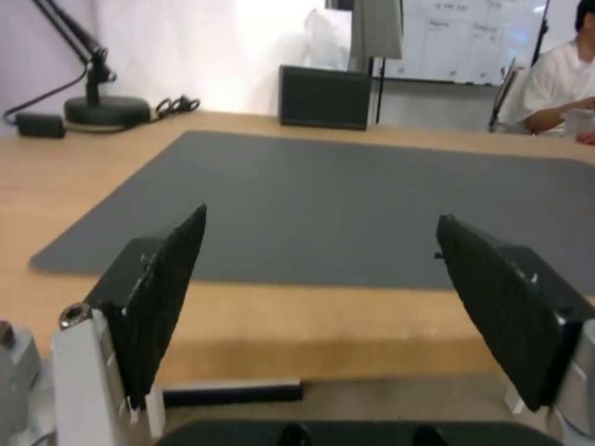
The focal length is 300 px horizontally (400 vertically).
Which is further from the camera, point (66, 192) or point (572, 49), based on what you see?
point (572, 49)

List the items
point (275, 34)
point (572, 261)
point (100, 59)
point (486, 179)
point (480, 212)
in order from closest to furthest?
1. point (572, 261)
2. point (480, 212)
3. point (486, 179)
4. point (100, 59)
5. point (275, 34)

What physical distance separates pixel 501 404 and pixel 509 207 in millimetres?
1091

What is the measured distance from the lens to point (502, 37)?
109.95 inches

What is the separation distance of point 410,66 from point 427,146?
2.49 meters

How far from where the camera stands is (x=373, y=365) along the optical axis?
19.6 centimetres

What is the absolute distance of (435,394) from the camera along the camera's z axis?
3.810 ft

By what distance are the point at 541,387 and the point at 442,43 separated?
3213 mm

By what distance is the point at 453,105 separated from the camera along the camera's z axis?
3.10 metres

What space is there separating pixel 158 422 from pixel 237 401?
0.26m

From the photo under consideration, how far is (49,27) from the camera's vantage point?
0.64 m

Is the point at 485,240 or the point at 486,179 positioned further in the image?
the point at 486,179

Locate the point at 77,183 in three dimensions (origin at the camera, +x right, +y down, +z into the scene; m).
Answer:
(-0.245, -0.034, 0.331)

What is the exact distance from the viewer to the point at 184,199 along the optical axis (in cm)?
31.0

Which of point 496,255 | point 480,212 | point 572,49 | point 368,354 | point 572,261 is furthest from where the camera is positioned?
point 572,49

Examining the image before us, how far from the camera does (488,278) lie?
0.310ft

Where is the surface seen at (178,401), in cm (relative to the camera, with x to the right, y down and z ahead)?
(-41.6, 46.7, 104.8)

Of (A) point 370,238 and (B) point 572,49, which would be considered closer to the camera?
(A) point 370,238

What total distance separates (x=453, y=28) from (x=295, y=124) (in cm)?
274.9

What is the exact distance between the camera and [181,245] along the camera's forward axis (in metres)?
0.11

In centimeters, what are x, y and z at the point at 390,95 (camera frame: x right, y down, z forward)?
(93.0, -96.8, 299.5)

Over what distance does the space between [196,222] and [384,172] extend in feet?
1.18

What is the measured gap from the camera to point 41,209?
27.6cm
